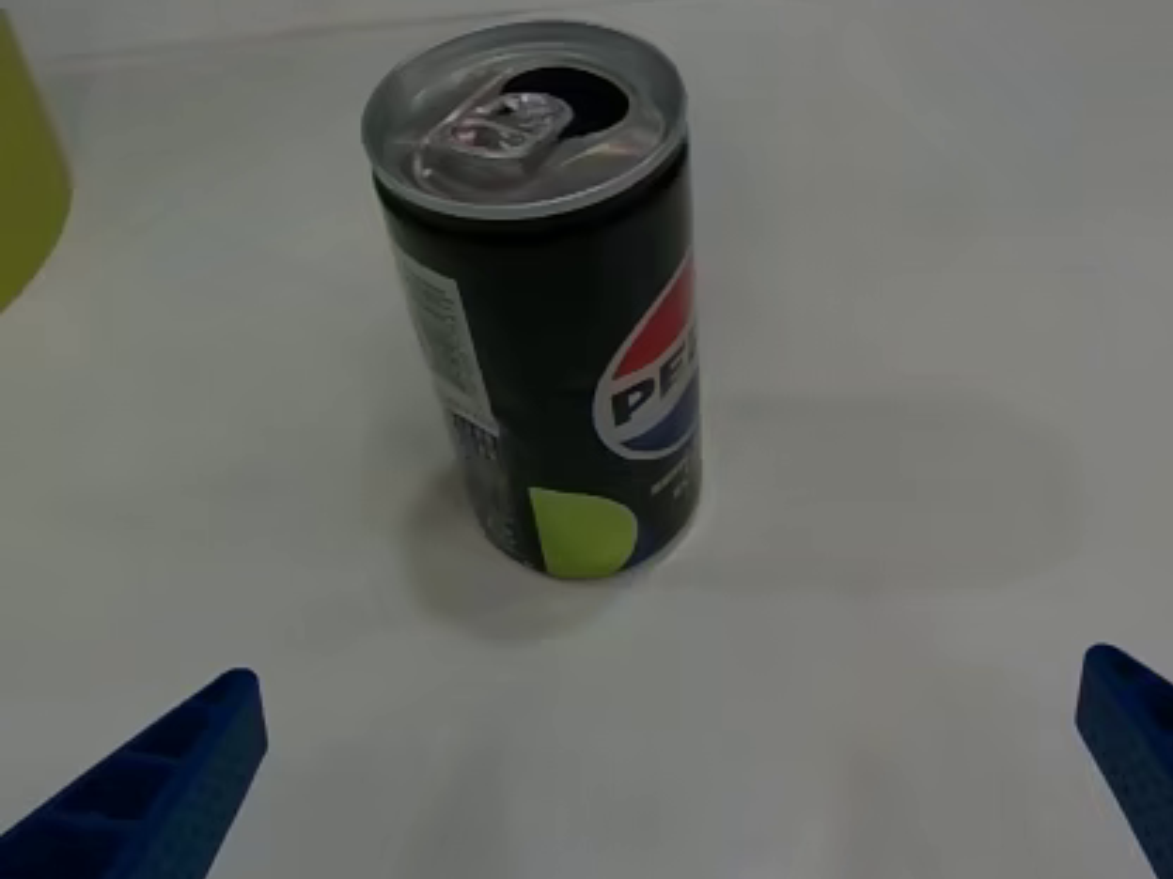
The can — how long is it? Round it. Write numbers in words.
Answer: Eleven centimetres.
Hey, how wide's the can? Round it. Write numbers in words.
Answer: Five centimetres.
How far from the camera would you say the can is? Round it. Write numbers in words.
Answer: Seventeen centimetres.
